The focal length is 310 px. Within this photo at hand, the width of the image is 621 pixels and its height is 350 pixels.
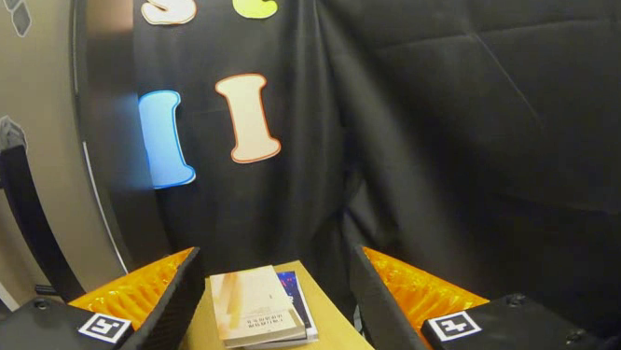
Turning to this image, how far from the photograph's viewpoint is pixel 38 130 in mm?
186

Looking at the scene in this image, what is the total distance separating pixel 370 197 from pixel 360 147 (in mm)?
204

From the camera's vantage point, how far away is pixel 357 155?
3.256 feet

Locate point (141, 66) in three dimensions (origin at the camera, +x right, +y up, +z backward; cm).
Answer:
(-50.8, 35.5, -72.3)

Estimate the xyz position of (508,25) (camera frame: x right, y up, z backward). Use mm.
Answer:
(399, 295, -408)

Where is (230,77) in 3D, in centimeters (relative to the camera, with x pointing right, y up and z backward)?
(-25.8, 35.5, -88.6)

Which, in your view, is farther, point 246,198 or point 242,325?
point 246,198

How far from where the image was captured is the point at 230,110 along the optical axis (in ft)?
2.946

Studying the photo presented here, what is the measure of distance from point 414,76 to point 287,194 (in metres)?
0.612

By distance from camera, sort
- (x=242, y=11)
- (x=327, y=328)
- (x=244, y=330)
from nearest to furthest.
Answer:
(x=244, y=330), (x=327, y=328), (x=242, y=11)

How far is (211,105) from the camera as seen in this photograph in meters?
0.867

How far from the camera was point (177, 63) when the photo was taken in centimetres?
78.8

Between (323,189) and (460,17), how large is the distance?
0.760m

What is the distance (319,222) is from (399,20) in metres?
0.799

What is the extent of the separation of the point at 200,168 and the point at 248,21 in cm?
60.3

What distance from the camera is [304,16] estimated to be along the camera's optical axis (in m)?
0.949

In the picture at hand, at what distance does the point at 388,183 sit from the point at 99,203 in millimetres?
728

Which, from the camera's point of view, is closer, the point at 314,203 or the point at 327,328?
the point at 327,328

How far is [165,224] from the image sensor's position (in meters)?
0.842

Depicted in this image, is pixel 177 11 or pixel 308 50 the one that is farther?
pixel 308 50

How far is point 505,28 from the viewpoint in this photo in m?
0.415

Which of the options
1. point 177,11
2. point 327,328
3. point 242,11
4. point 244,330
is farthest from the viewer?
point 242,11

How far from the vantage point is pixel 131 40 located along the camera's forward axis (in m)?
0.489
